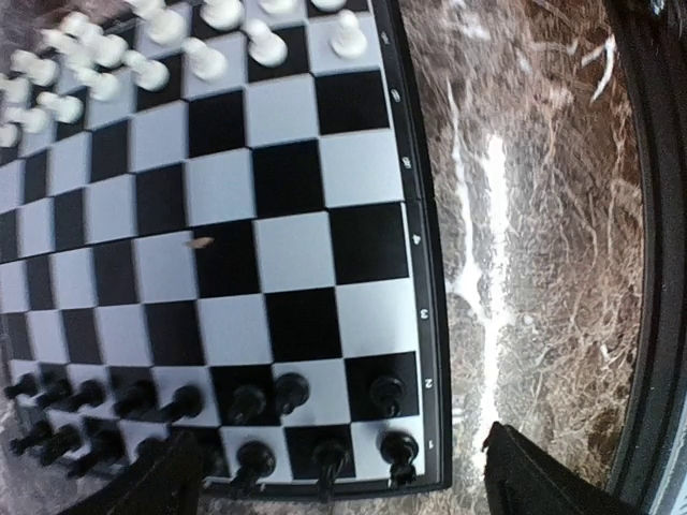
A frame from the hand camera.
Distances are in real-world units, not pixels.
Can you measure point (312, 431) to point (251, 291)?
0.070 meters
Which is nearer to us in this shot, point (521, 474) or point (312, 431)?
point (521, 474)
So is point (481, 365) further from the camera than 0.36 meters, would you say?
no
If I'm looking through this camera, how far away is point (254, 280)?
0.157 meters
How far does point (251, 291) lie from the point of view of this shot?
0.157 meters
